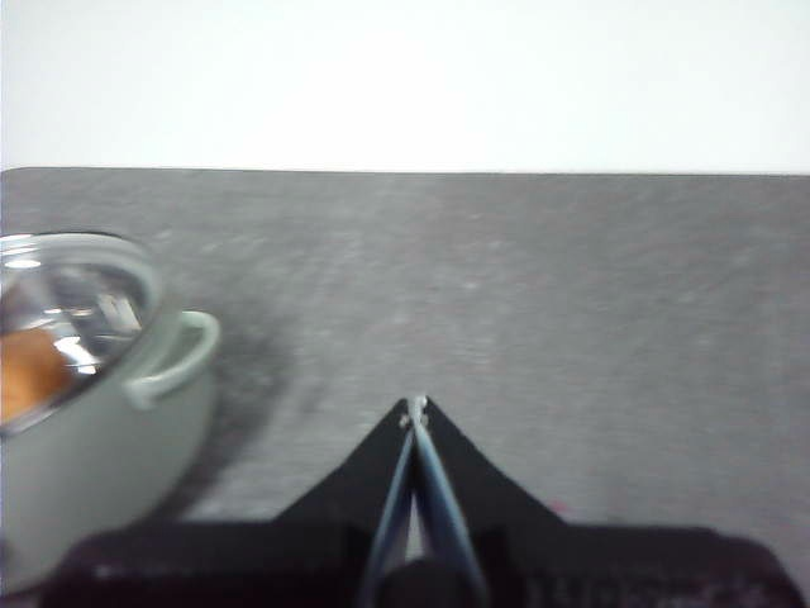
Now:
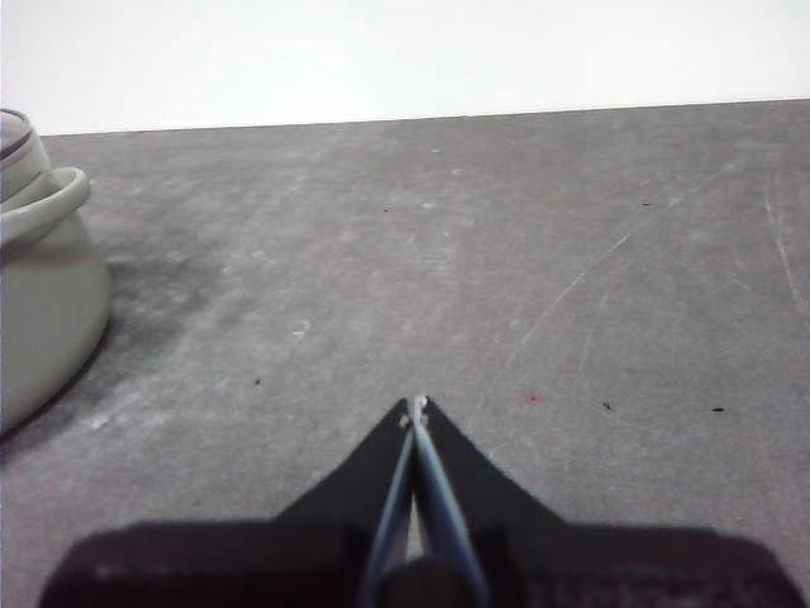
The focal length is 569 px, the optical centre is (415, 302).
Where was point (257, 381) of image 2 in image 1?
hidden
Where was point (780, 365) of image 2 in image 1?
[761, 489]
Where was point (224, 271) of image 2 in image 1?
[298, 352]
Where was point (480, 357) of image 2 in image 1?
[517, 463]
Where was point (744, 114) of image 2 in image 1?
[764, 189]
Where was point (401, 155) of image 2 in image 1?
[444, 219]
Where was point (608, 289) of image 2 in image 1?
[625, 397]
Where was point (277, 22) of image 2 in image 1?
[332, 83]
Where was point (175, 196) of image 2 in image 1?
[245, 259]
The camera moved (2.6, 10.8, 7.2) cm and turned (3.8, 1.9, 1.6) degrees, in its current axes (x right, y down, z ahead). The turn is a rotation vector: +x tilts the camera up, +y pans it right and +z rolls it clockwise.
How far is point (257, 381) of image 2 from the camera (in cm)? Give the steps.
In image 1: hidden, so can't triangulate
Estimated depth ≈ 33.4 cm
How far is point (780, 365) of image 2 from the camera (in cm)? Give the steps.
In image 1: (761, 489)
Lens distortion: small
Without the rotation = (761, 489) rotated by (-3.8, -1.9, -1.6) degrees = (749, 518)
Parallax in y = 518 - 365 = 153 px
Pixels from centre = 518 - 302 = 216 px
Depth = (focal length * move down - pixels from centre * move ahead) / parallax = (569 * 10.8 - 216 * 7.2) / 153 = (6145.2 - 1555.2) / 153 = 4590 / 153 = 30.0 cm
